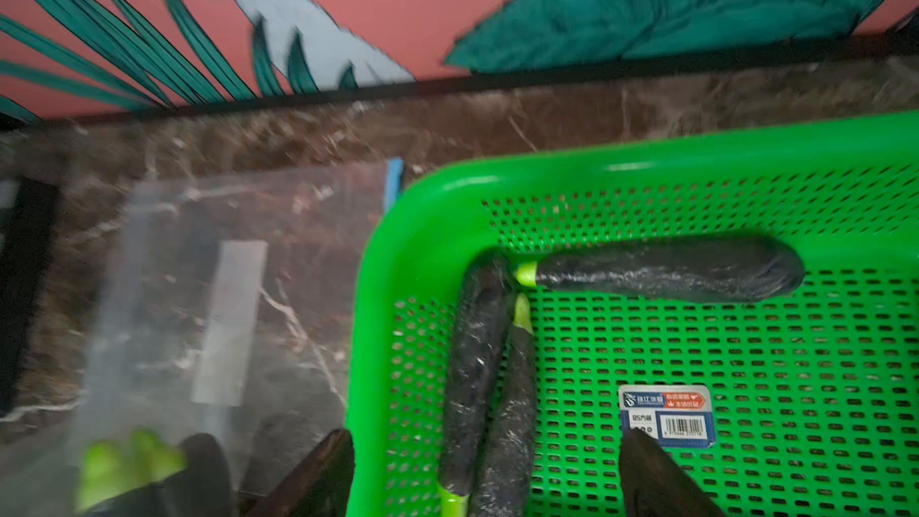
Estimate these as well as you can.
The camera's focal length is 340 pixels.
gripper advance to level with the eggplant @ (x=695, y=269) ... 118 mm
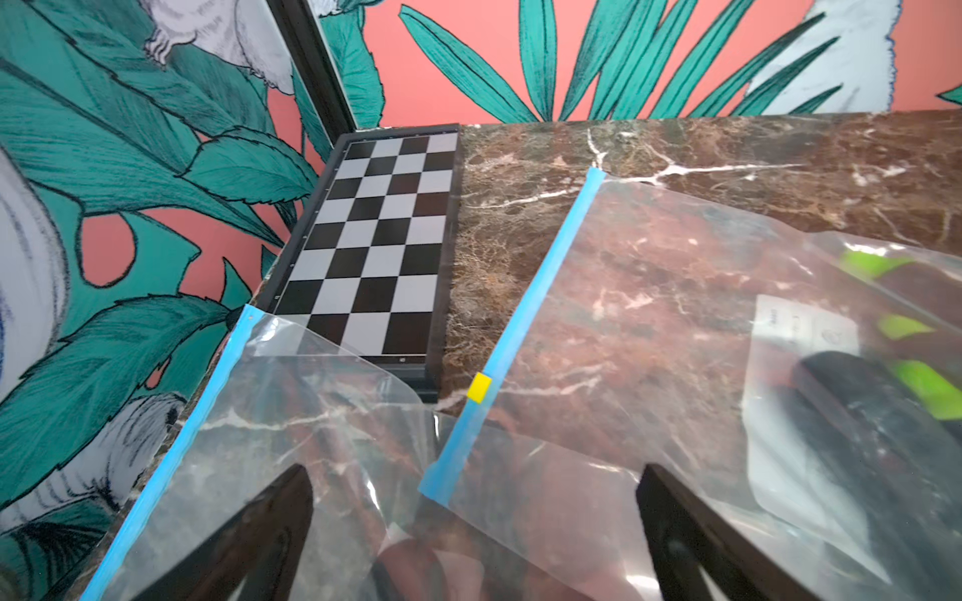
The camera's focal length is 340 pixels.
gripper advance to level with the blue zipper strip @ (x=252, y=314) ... 123 mm
